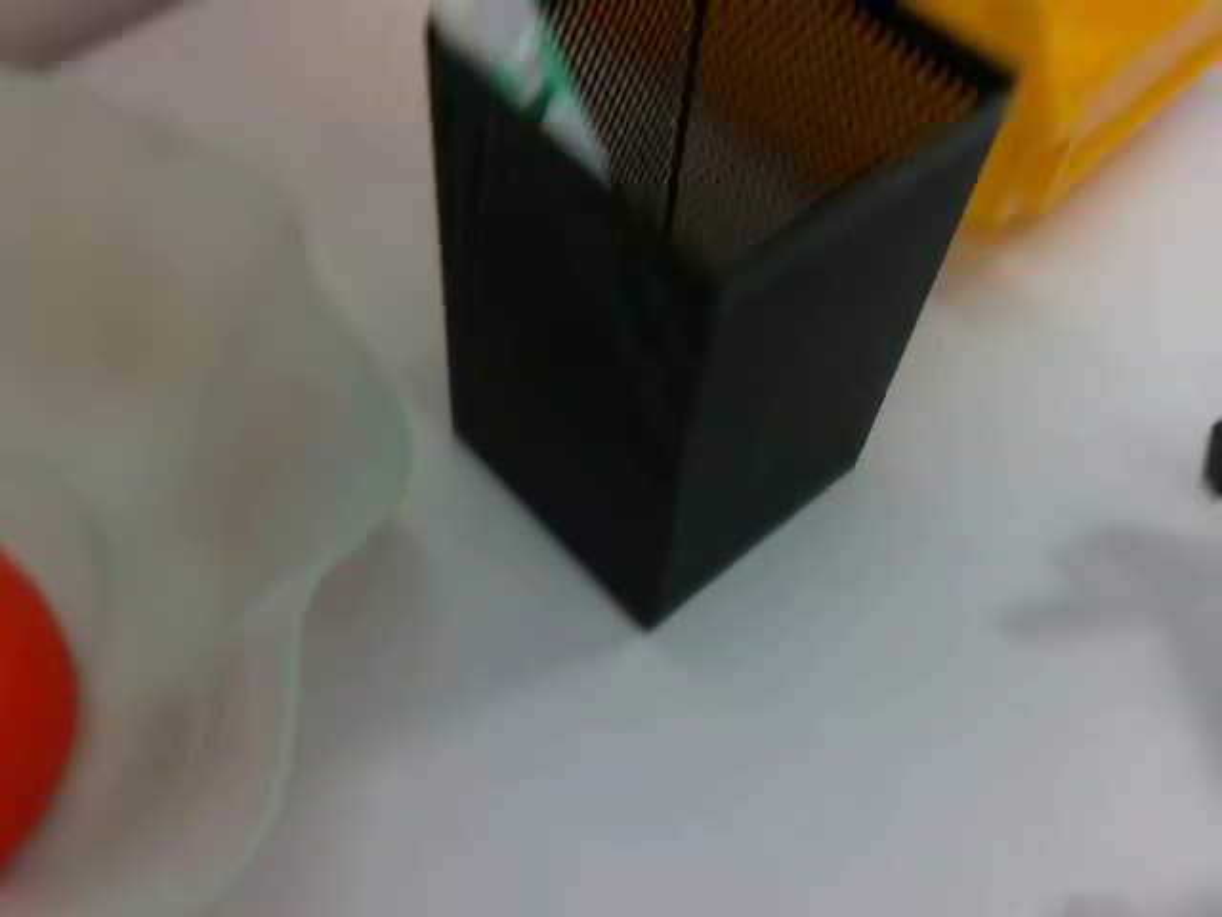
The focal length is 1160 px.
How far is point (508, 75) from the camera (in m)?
0.194
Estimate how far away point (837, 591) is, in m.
0.264
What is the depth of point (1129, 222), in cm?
33.5
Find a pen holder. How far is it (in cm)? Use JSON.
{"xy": [671, 346], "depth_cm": 18.4}
